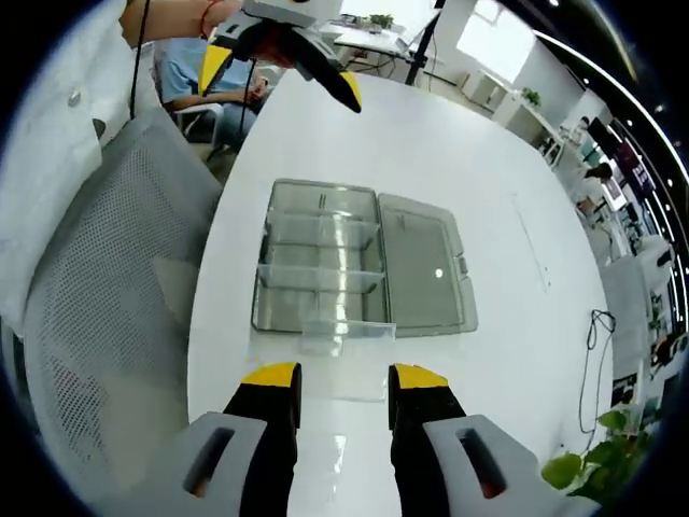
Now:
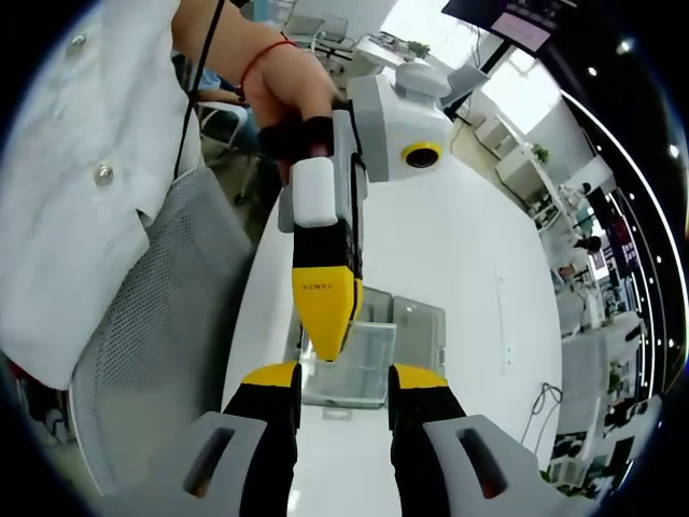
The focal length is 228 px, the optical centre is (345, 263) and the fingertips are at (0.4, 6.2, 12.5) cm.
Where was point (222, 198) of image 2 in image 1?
[180, 137]
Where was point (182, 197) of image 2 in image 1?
[139, 131]
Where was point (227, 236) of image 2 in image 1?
[193, 175]
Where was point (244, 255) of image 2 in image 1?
[214, 197]
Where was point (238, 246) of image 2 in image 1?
[207, 187]
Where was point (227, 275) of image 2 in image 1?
[197, 221]
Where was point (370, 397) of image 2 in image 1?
[372, 321]
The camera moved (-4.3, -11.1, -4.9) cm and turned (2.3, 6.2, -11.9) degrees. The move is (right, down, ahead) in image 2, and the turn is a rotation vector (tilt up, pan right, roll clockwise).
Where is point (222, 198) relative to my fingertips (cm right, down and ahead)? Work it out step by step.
In image 1: (180, 137)
Lens distortion: too large to triangulate
Depth by eye ≈ 22.0 cm
Right of the camera ≈ -13.7 cm
Down from the camera ≈ -7.2 cm
Offset = (right, down, depth) - fingertips = (-13.7, -7.2, 22.0) - (0.4, 6.2, 12.5) = (-14.1, -13.4, 9.5) cm
Would the fingertips close on that exact spot? no
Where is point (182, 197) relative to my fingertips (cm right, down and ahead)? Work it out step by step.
In image 1: (139, 131)
Lens distortion: too large to triangulate
Depth by eye ≈ 16.3 cm
Right of the camera ≈ -14.9 cm
Down from the camera ≈ -6.0 cm
Offset = (right, down, depth) - fingertips = (-14.9, -6.0, 16.3) - (0.4, 6.2, 12.5) = (-15.3, -12.2, 3.8) cm
Would the fingertips close on that exact spot? no
